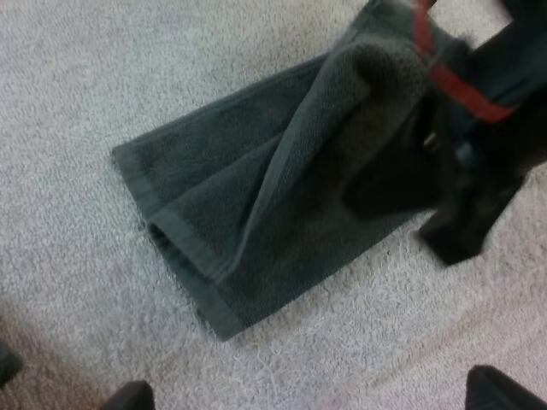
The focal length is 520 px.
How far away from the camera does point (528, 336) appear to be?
1.183 ft

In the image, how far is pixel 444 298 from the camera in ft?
1.141

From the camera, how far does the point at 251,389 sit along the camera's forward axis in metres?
0.297

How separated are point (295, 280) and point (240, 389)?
0.070m

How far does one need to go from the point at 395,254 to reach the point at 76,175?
7.99 inches

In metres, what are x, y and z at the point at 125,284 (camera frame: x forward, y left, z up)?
(0.292, 0.089, -0.039)

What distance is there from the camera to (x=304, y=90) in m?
0.356

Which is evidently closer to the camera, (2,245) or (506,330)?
(2,245)

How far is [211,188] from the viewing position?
0.320 metres

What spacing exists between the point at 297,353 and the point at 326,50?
0.207 m

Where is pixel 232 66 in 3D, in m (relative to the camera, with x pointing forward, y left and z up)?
(0.344, 0.035, 0.097)

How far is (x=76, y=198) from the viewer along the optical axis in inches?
11.62

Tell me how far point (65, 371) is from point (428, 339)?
0.709ft

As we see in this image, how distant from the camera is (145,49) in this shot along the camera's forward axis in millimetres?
327

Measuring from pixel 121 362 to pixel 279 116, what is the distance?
179 millimetres

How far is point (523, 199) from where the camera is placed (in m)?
0.388

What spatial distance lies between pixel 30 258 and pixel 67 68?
114 mm

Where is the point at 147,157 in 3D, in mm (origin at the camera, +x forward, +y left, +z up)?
(314, 83, 34)

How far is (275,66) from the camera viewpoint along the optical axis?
13.90 inches
